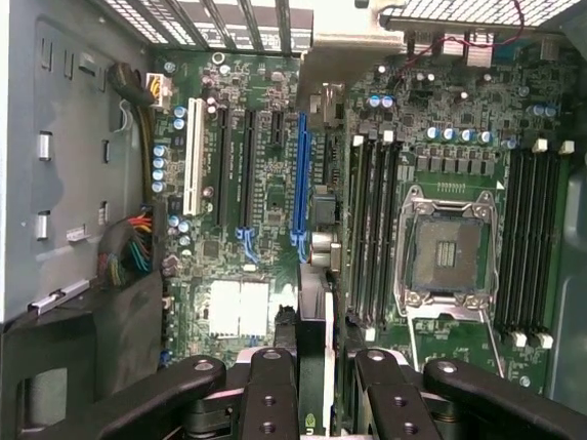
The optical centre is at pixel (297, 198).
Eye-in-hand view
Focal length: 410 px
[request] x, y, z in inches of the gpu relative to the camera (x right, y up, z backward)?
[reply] 0.3, -1.4, -5.4
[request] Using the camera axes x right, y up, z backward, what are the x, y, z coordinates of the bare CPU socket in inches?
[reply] 4.6, -1.6, -12.3
